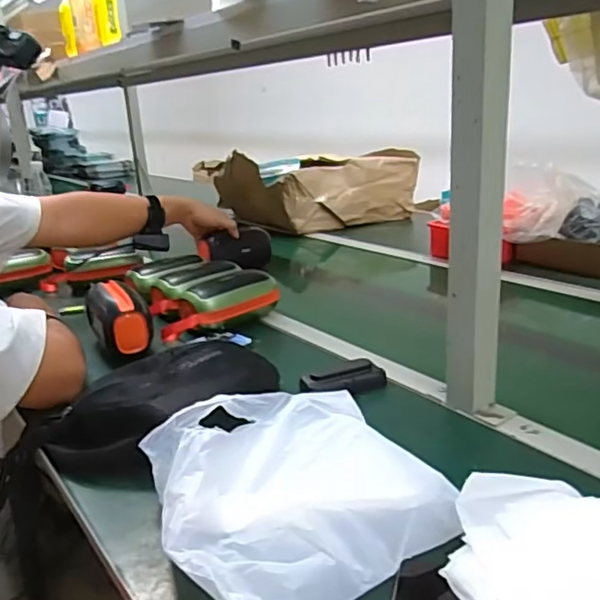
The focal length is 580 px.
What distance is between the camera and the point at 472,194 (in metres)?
0.581

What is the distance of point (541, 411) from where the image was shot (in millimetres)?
1105

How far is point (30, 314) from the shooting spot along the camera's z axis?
710 millimetres

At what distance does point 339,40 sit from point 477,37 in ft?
1.424

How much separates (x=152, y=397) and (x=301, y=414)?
17.0cm

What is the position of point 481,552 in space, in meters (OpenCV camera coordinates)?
(0.132, 0.183, 0.418)

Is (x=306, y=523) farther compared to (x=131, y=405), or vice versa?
(x=131, y=405)

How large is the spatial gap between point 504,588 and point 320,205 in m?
1.329

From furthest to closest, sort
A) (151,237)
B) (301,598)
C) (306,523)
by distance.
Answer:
1. (151,237)
2. (306,523)
3. (301,598)

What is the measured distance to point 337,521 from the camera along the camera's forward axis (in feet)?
1.500

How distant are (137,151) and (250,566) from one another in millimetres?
2359

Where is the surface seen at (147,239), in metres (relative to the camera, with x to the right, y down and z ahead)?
(-0.314, -0.125, 1.188)

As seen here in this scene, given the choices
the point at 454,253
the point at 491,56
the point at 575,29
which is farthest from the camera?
the point at 575,29

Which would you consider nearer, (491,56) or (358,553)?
(358,553)

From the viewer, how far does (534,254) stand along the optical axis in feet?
3.880

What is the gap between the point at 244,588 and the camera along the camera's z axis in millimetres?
433

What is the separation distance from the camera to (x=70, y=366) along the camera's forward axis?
0.745 m

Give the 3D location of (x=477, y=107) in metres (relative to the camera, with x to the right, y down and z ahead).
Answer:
(0.172, -0.186, 0.557)

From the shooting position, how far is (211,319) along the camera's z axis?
36.86 inches

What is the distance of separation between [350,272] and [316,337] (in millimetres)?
796

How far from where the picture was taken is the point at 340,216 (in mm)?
1708

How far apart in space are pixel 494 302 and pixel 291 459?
27.5 cm

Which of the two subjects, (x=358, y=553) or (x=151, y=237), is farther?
(x=151, y=237)
